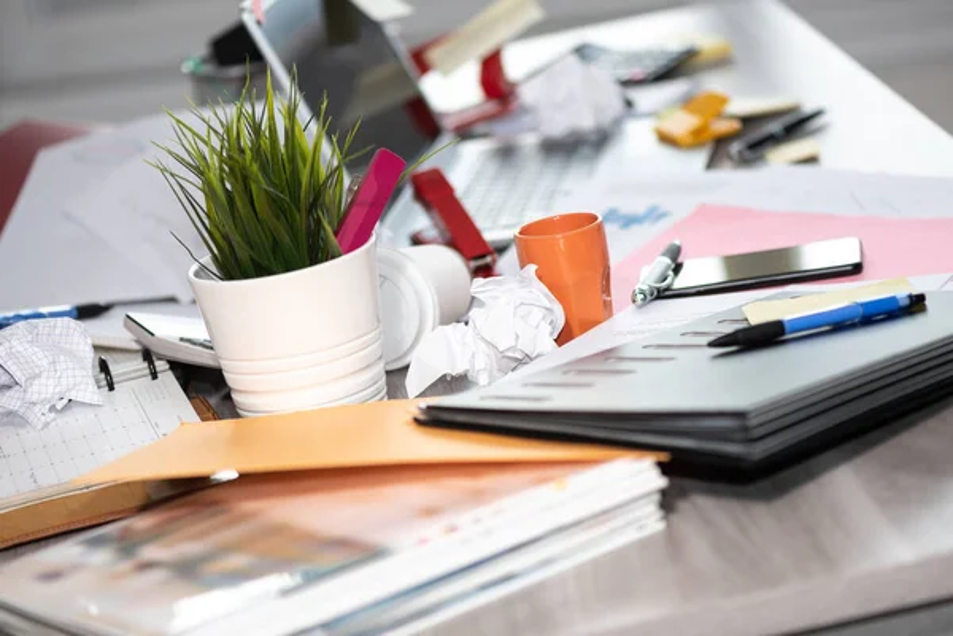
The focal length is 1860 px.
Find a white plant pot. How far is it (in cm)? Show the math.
Pixel: (296, 331)
Edge pixels: (210, 334), (380, 328)
Size in the image = √((380 - 210)² + (334 - 328)²) = 170 px
Actual size ≈ 9.5 cm
Depth = focal length × actual size / size in the image = 1860 × 9.5 / 170 = 103.9 cm
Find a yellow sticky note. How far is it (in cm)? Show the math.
Pixel: (821, 301)
Edge pixels: (745, 315), (912, 285)
Size in the image = √((912 - 745)² + (315 - 285)²) = 170 px
Actual size ≈ 9.1 cm
Depth = focal length × actual size / size in the image = 1860 × 9.1 / 170 = 99.6 cm
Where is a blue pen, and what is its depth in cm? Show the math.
Pixel: (820, 320)
Edge pixels: (709, 344), (925, 296)
Size in the image = √((925 - 709)² + (344 - 296)²) = 221 px
Actual size ≈ 11.5 cm
Depth = focal length × actual size / size in the image = 1860 × 11.5 / 221 = 96.8 cm
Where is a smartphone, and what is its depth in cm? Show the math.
Pixel: (767, 267)
Edge pixels: (659, 296), (861, 253)
Size in the image = √((861 - 659)² + (296 - 253)²) = 207 px
Actual size ≈ 12.9 cm
Depth = focal length × actual size / size in the image = 1860 × 12.9 / 207 = 115.9 cm
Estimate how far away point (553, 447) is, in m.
0.91
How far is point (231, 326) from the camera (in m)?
1.03
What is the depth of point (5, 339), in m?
1.14
